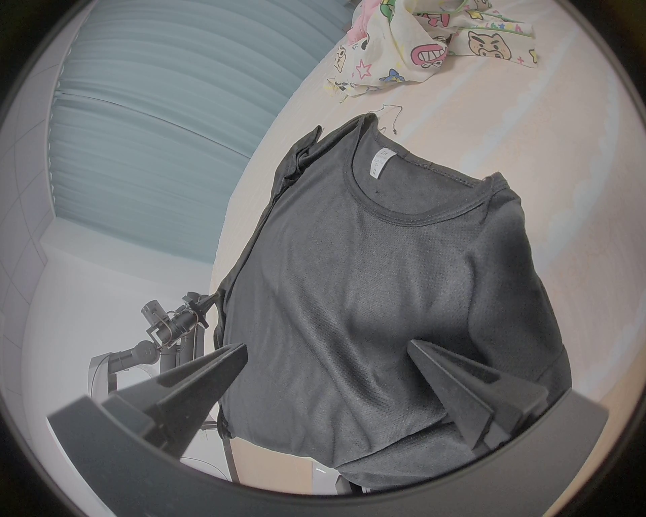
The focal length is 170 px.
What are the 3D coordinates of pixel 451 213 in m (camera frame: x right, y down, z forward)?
(0.082, -0.029, 0.093)

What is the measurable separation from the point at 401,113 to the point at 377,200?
11.5cm

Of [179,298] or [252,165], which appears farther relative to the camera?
[179,298]

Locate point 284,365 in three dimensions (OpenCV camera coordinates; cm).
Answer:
(-4.3, 12.0, 17.6)

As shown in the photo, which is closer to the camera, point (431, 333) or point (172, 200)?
point (431, 333)

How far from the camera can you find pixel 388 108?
16.6 cm

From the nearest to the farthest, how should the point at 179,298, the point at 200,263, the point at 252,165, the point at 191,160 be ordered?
1. the point at 252,165
2. the point at 191,160
3. the point at 179,298
4. the point at 200,263

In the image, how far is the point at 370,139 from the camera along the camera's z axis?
0.567 ft

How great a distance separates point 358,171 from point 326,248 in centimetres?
9.2

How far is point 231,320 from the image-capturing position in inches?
14.57

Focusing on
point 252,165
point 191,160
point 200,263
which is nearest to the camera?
point 252,165

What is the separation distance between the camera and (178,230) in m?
1.685

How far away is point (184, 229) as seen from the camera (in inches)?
67.13

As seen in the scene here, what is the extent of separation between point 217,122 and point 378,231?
1.671 meters

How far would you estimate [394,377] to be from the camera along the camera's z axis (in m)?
0.091

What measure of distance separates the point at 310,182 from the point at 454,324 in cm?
24.1

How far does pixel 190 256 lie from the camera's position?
2.043 meters

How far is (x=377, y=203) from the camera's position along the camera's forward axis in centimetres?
14.4

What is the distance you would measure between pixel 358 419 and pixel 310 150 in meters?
0.350

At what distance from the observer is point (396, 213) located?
0.414 ft

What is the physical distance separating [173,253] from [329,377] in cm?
269.3

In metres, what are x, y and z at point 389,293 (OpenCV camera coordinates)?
(0.045, 0.023, 0.114)
